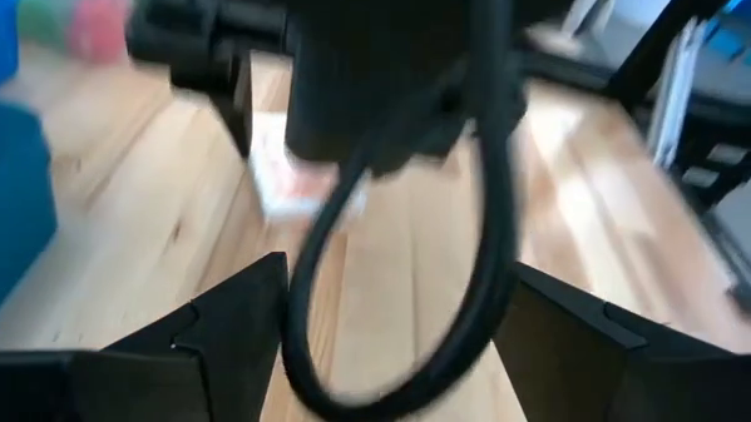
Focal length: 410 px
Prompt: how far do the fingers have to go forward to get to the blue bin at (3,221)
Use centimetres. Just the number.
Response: 6.3

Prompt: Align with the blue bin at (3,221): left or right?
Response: left

